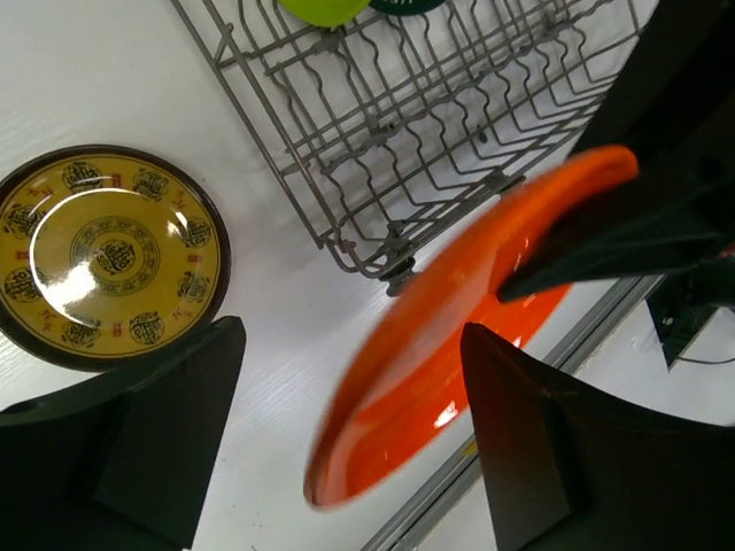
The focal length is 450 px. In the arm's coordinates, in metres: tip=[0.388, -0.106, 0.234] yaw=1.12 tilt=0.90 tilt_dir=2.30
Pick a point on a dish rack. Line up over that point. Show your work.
Dish rack: at (388, 123)
Going straight down, the gripper lands at: (349, 330)
Offset right in the picture ≈ 0.127 m
Offset up in the picture ≈ 0.134 m
Picture right, in the arm's axes = (cos(yaw), sin(yaw)) = (cos(1.12), sin(1.12)) = (0.436, 0.900)
Picture up, in the arm's axes = (-sin(yaw), cos(yaw)) = (-0.900, 0.436)
Move = offset right × picture right + offset up × picture up = 0.127 × (0.436, 0.900) + 0.134 × (-0.900, 0.436) = (-0.065, 0.173) m
Goal = tip + move = (0.388, -0.106) + (-0.065, 0.173) = (0.323, 0.067) m
Length of the move = √((-0.065)² + 0.173²) = 0.185 m
Lined up already (within 0.02 m)? 0.185 ≥ 0.02, so no
